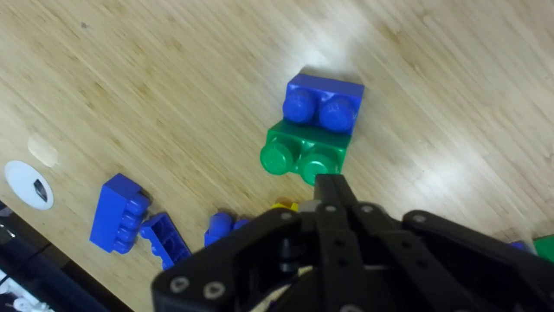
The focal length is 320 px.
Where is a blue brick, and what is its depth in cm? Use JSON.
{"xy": [124, 204], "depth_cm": 41.3}
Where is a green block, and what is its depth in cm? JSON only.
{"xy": [304, 150], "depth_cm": 25.0}
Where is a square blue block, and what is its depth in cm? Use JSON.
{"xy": [158, 231], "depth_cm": 42.9}
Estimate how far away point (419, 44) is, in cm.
25.9
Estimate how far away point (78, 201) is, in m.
0.488
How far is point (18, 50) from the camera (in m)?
0.388
